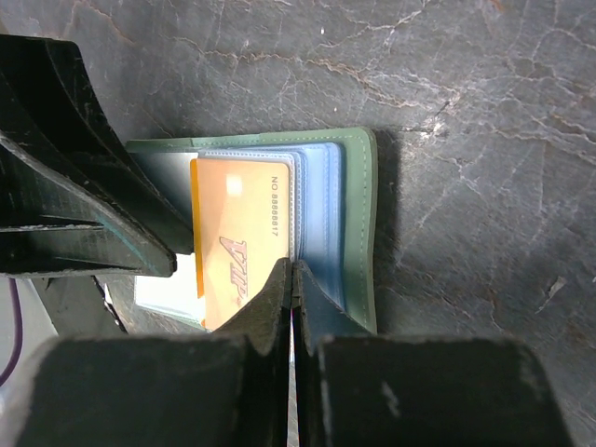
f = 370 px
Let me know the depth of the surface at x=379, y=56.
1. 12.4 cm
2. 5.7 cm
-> 1
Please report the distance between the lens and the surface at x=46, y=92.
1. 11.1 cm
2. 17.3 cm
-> 2
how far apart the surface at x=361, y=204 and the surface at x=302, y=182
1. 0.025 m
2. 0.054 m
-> 1
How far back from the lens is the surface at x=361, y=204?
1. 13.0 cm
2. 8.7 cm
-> 1
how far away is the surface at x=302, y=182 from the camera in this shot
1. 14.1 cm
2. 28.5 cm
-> 1
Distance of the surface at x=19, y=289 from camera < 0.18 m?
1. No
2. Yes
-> 1
